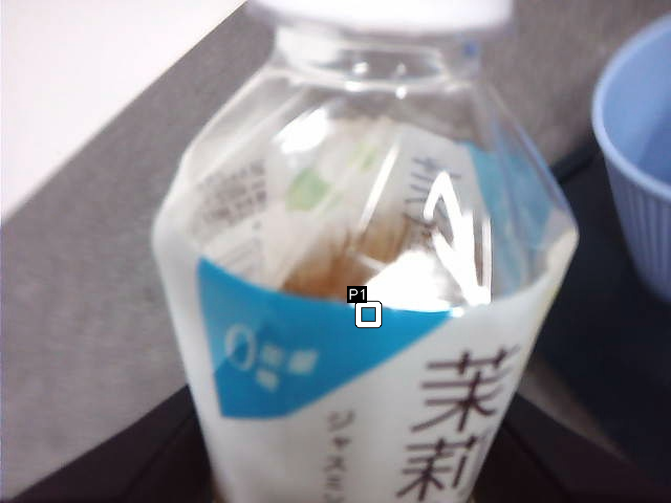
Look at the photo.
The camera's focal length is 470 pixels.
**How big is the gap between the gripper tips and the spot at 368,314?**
73 mm

